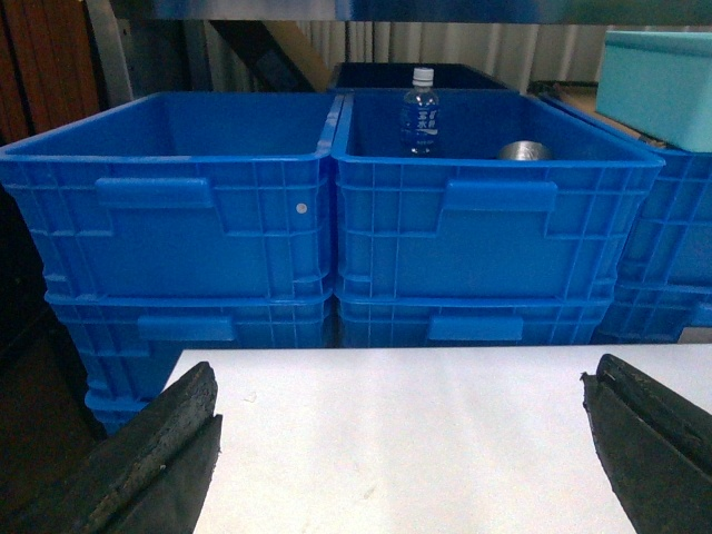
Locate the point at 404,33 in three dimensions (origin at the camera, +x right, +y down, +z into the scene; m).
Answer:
(0.146, -0.950, 1.734)

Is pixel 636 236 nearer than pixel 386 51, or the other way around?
pixel 636 236

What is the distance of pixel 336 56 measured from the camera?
172.5 centimetres

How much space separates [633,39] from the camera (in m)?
0.530

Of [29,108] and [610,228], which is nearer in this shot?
[610,228]

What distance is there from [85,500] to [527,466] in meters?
0.375

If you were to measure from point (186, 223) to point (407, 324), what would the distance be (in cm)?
25.2

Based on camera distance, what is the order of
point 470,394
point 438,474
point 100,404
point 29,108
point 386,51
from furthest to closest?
point 386,51
point 29,108
point 100,404
point 470,394
point 438,474

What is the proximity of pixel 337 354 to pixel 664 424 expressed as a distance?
42.0cm

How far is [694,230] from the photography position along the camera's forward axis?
19.33 inches

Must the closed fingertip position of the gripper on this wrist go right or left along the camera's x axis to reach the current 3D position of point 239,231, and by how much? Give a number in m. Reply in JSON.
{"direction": "left", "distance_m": 0.131}

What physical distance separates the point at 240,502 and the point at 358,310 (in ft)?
0.730

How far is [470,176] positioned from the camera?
16.19 inches

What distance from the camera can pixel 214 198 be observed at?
1.354 feet

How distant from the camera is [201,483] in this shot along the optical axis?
0.297 ft

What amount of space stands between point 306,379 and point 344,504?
14.1 centimetres

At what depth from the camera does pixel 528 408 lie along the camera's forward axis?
426mm

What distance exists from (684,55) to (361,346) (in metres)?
0.444

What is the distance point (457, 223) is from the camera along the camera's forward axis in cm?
43.9

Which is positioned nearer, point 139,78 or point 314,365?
point 314,365

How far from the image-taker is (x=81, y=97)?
72.4 centimetres

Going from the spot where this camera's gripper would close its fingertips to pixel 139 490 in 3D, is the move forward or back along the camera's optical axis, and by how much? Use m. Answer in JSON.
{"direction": "back", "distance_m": 0.033}

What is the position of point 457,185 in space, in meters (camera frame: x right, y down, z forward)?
(0.082, -0.084, 0.405)

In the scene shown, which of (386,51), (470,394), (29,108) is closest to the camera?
(470,394)

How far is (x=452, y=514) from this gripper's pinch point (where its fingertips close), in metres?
0.286

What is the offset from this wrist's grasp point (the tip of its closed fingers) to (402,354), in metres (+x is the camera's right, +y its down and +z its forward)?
(0.030, 0.060, 0.388)

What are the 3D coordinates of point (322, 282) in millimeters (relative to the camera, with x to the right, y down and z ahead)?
(-47, 4, 479)
